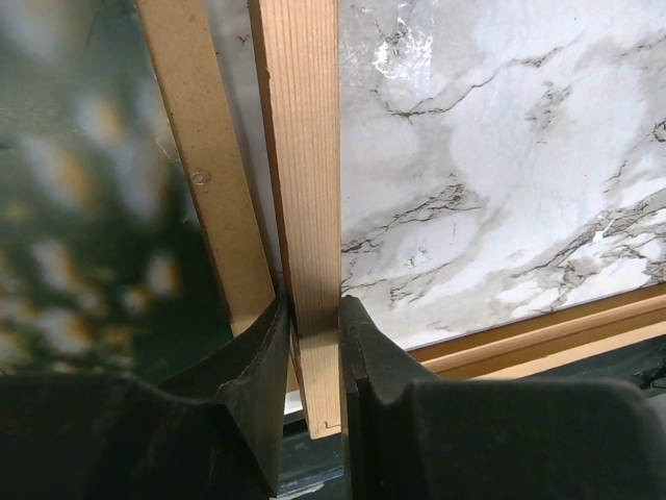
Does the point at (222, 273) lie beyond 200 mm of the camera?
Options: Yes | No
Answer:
No
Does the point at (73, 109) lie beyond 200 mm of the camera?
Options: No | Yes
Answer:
No
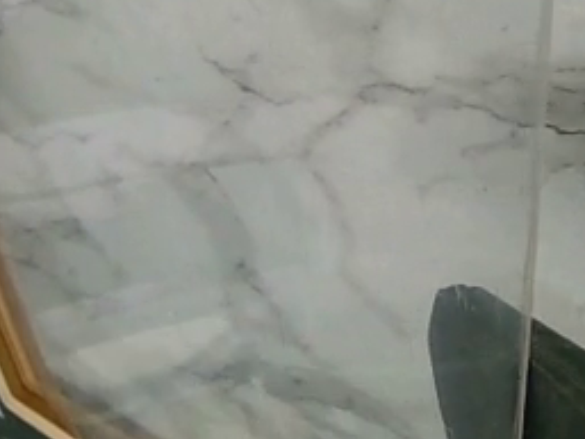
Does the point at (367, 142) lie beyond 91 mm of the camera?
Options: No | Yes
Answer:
Yes
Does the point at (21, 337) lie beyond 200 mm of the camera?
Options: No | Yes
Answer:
Yes
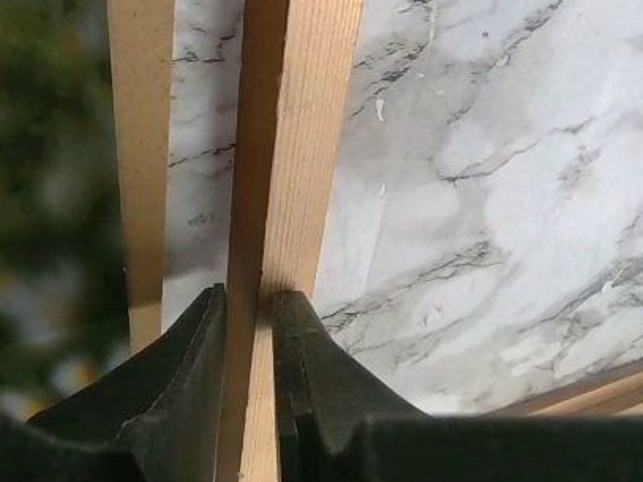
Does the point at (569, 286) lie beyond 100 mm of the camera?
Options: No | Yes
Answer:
Yes
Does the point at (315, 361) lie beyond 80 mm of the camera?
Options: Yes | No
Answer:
Yes
